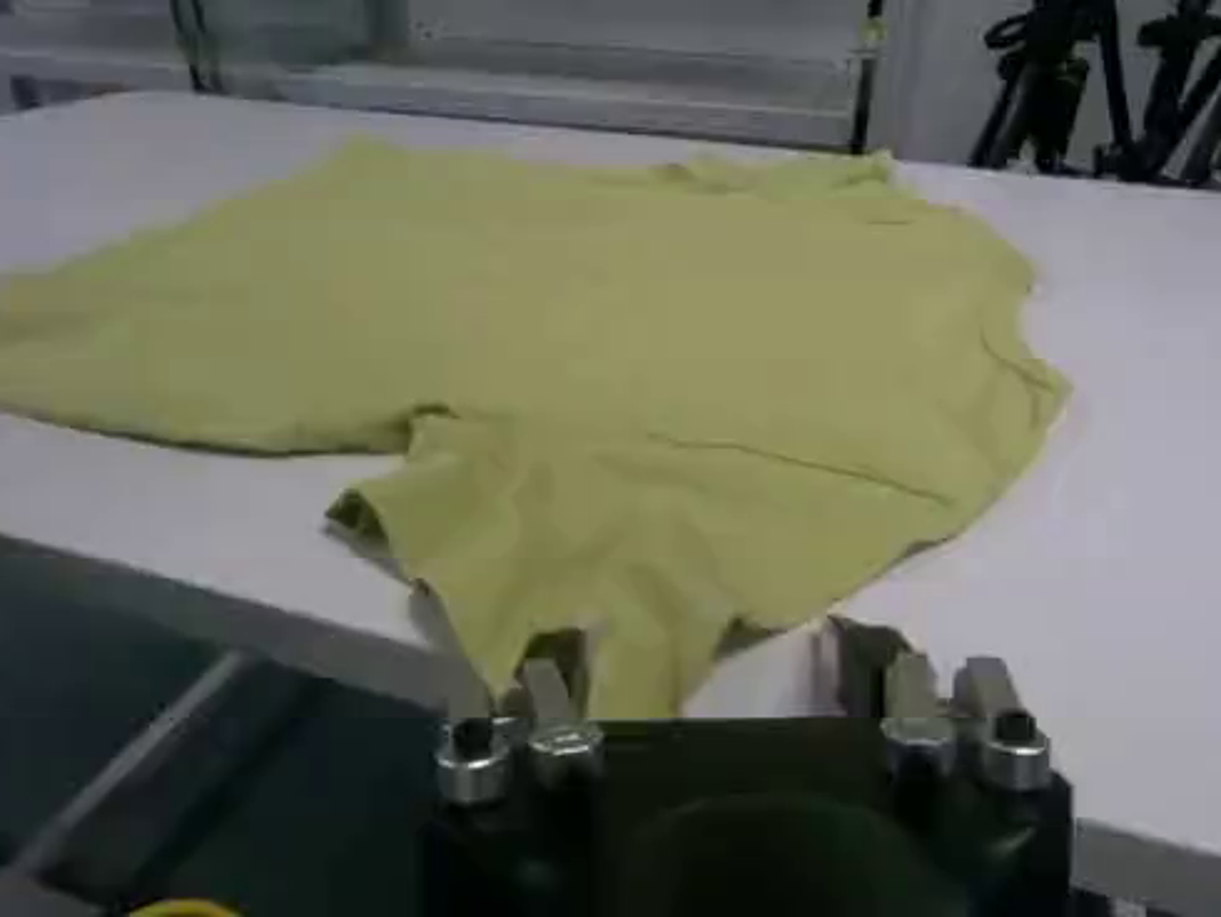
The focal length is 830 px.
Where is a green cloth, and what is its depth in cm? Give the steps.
Location: (706, 389)
Edge pixels: (22, 412), (1038, 447)
Size in pixels = √((1038 - 22)² + (447 - 412)²) = 1017 px
Actual size ≈ 37.3 cm
Depth = focal length × actual size / size in pixels = 830 × 37.3 / 1017 = 30.4 cm
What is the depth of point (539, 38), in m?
1.244
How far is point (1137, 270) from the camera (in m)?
0.426
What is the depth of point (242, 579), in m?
0.238
